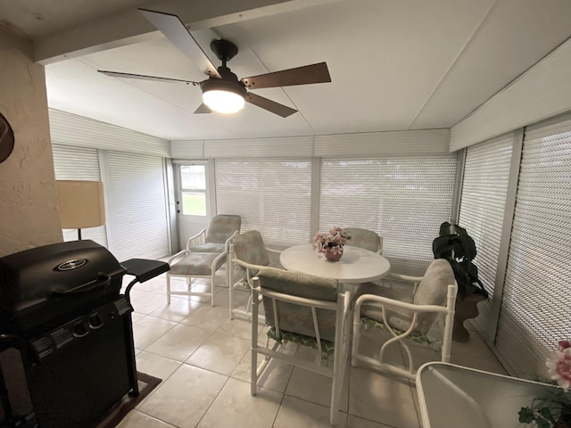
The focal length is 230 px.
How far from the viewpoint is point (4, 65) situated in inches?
47.2

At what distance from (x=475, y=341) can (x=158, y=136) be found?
5.00m

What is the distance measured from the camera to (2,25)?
1.16 m

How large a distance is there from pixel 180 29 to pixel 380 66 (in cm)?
119

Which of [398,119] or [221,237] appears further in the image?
[221,237]

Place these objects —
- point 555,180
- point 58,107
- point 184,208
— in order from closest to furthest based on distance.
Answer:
point 555,180 → point 58,107 → point 184,208

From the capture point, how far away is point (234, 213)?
163 inches

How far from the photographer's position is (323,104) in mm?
2162

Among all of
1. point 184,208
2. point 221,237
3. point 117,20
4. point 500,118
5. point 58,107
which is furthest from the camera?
point 184,208

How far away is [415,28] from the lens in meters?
1.11

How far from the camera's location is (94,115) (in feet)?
9.00

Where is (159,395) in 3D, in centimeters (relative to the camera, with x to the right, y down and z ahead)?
(-88, 126, 158)

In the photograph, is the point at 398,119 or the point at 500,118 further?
the point at 398,119

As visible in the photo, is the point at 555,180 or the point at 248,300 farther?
the point at 248,300

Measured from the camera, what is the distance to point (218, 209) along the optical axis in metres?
4.23

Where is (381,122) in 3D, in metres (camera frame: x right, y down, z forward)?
(1.16, -1.11, 2.76)

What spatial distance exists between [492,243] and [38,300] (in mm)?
3184

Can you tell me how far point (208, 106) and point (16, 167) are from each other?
1102 mm

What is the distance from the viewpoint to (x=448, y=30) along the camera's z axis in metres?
1.11

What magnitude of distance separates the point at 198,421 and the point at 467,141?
11.0 ft

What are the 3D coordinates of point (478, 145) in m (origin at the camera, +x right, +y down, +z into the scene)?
(2.12, -0.75, 2.50)

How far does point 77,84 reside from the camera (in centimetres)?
182

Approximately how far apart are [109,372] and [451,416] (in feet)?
5.90
